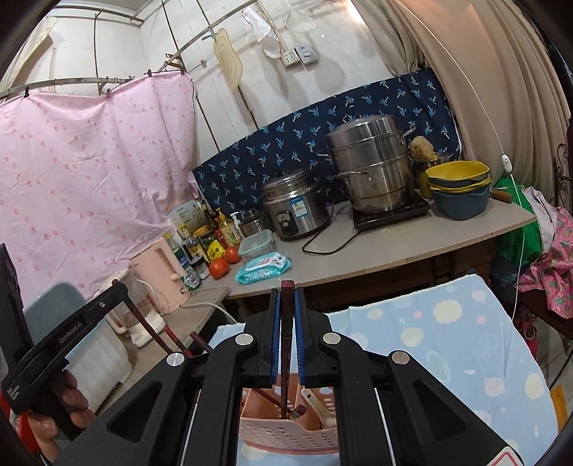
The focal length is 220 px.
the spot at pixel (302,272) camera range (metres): 0.670
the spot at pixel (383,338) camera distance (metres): 0.359
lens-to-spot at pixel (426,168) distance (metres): 0.721
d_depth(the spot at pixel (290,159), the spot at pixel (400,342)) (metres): 0.724
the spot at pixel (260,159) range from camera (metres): 1.097
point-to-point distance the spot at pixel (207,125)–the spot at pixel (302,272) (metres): 1.096
